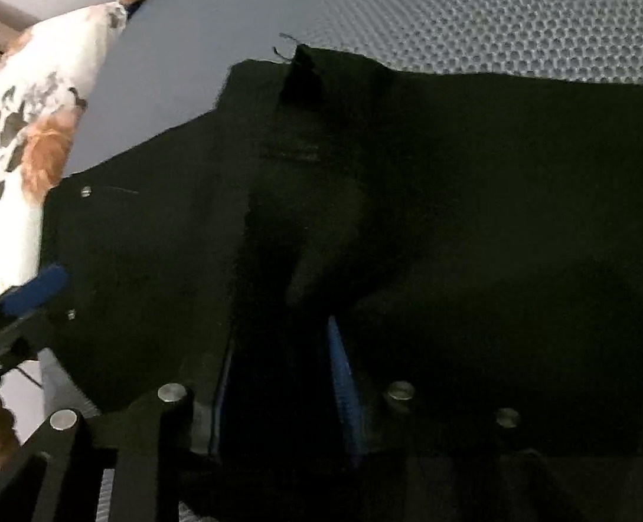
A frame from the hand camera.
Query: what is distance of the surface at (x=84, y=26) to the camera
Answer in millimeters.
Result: 447
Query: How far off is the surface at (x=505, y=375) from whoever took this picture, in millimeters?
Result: 101
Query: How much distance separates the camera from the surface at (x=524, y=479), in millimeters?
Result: 56
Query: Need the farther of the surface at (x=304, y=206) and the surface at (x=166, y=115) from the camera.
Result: surface at (x=166, y=115)
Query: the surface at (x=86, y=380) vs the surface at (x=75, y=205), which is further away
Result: surface at (x=75, y=205)
